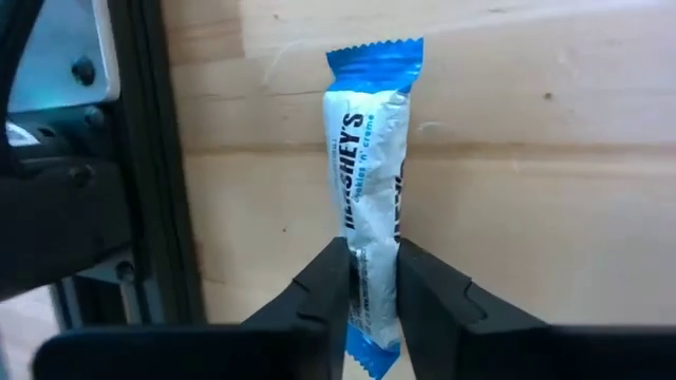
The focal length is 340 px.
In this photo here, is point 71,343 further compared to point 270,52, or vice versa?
point 270,52

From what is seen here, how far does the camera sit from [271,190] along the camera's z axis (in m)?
0.125

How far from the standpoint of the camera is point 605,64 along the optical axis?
81 mm

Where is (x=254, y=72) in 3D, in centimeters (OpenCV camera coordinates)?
(-3.0, -4.2, 11.7)

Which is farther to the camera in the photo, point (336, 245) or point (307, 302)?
point (336, 245)

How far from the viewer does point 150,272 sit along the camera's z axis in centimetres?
12.8

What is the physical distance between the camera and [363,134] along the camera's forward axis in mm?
83

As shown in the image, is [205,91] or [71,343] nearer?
[71,343]

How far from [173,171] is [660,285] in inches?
6.16

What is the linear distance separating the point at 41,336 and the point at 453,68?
277mm

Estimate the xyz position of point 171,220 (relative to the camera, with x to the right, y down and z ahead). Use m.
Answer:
(-0.066, 0.011, 0.133)

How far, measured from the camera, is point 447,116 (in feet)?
0.318

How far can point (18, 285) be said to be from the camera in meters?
0.090

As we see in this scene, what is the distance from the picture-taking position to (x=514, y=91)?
8.9cm

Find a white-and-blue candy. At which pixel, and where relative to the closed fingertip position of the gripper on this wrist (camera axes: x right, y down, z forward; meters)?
(369, 201), offset (-0.003, -0.017, -0.022)

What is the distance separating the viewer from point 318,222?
0.396ft

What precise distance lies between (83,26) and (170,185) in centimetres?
5.7

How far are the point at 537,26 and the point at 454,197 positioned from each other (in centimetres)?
4.8
